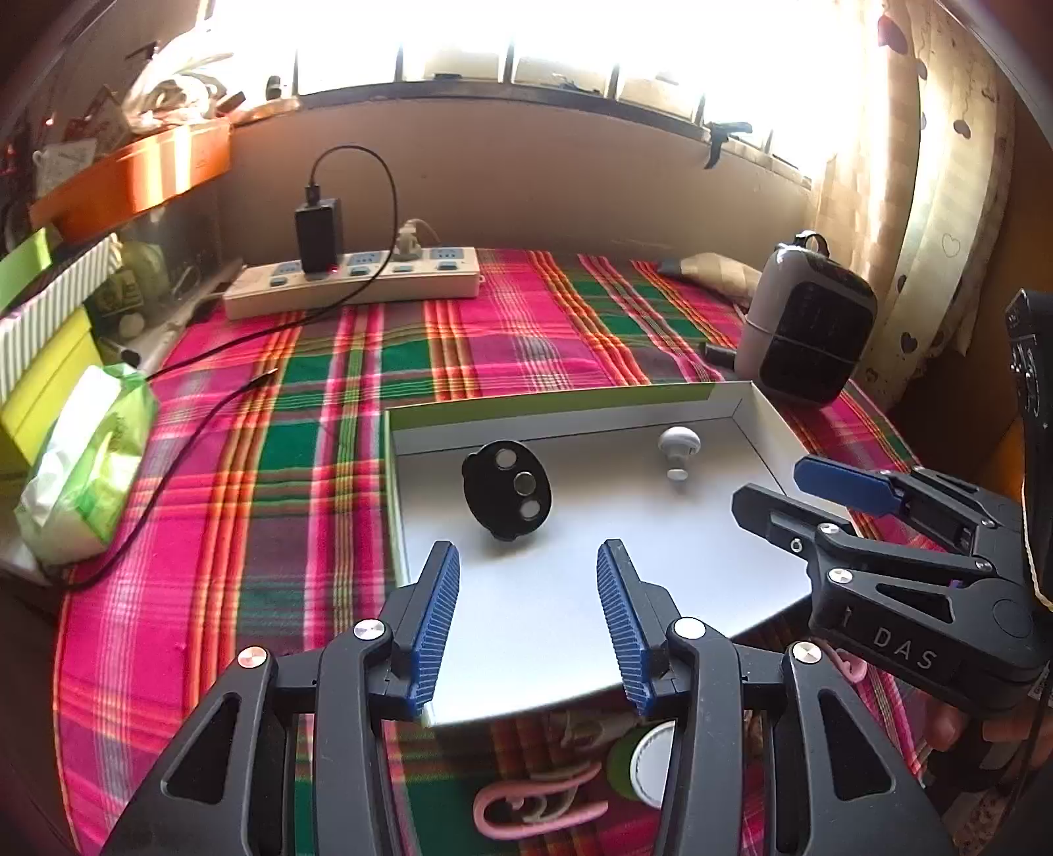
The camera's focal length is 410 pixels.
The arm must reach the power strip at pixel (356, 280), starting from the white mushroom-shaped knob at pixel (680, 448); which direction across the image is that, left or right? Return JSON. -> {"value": "left"}
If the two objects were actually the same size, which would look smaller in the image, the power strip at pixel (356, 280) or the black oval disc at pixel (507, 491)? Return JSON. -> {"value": "the power strip"}
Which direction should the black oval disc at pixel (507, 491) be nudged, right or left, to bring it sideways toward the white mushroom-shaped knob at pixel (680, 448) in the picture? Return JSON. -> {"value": "right"}
